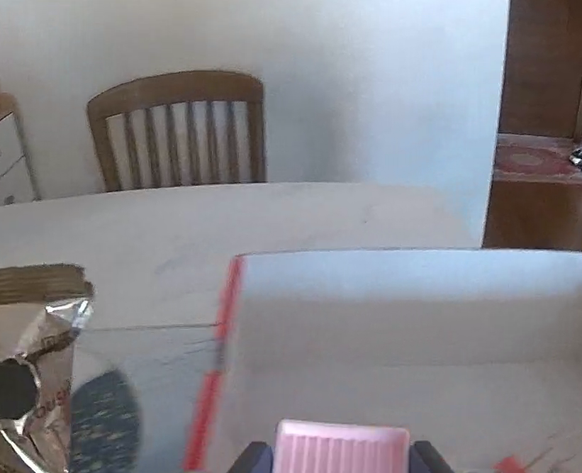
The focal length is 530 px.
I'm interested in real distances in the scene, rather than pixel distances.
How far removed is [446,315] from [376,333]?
55mm

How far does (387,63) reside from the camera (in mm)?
1252

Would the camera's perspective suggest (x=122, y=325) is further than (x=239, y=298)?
Yes

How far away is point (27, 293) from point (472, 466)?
291 mm

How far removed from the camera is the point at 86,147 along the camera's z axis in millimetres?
1384

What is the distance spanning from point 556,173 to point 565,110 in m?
0.588

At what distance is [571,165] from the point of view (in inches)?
102.19

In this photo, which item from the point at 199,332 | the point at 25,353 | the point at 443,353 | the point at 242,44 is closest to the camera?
the point at 25,353

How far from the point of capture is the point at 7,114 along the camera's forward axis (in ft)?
4.145

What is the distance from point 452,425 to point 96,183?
1314 mm

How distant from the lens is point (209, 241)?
0.599 meters

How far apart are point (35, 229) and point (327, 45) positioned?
0.842m

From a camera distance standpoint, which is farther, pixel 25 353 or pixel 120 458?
pixel 120 458

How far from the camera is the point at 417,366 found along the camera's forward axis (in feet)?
1.312

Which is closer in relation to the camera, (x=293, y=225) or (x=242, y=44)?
(x=293, y=225)

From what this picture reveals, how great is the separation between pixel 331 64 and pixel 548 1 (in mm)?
2035

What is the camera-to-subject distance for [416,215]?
0.620 meters

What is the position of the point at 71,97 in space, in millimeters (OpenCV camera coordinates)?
(-590, -391, 1311)

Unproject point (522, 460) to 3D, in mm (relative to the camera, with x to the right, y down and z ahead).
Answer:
(158, 150, 312)

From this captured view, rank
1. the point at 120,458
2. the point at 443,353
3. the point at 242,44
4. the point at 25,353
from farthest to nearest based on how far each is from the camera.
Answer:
the point at 242,44
the point at 443,353
the point at 120,458
the point at 25,353

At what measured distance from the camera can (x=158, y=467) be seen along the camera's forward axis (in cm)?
33.9

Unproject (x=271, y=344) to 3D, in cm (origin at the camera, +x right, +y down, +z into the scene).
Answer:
(-1.6, 8.2, 39.9)

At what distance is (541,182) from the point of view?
2468 millimetres
